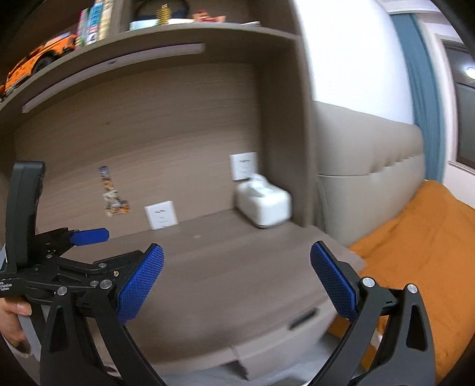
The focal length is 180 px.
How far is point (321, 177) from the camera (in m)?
0.623
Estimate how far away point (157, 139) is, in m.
0.477
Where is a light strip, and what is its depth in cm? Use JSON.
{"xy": [169, 51], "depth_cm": 27.8}
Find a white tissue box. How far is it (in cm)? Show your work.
Location: (266, 204)
Edge pixels: (249, 218), (277, 187)
Size in the image = √((277 - 249)² + (218 - 187)²) = 42 px
Physical size ≈ 12.3 cm
Depth = focal length × physical size / size in the image = 180 × 12.3 / 42 = 52.7 cm
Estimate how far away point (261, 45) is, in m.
0.340
